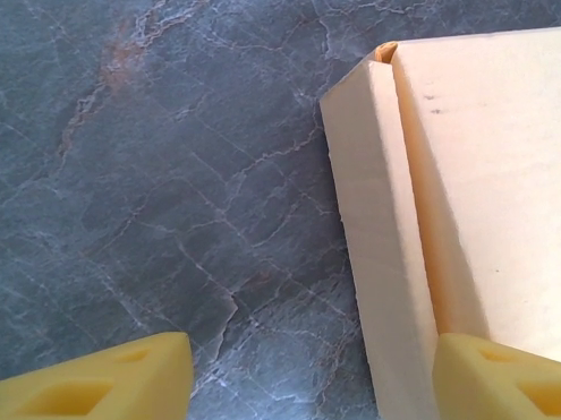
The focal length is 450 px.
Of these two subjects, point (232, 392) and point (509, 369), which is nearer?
point (509, 369)

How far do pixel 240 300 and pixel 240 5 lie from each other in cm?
8.9

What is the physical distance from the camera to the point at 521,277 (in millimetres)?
99

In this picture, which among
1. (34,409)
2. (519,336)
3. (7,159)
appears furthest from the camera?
(7,159)

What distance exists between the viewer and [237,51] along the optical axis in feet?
0.435

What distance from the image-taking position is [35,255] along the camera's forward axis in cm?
11.9

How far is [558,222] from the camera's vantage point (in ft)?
0.337

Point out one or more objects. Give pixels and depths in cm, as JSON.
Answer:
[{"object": "box", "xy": [540, 177], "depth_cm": 10.3}]

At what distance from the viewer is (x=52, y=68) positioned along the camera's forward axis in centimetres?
12.1

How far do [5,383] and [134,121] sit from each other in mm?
74

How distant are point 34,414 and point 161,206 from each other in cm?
6.8

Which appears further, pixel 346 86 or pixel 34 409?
pixel 346 86

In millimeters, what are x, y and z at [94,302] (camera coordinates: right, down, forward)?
(-49, 25, 123)

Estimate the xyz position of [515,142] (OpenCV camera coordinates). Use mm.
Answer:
(57, -16, 103)

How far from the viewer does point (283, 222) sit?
0.136 meters

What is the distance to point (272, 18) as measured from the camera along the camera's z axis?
0.135 metres

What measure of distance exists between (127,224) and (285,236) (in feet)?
0.147

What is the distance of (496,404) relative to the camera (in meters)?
0.064
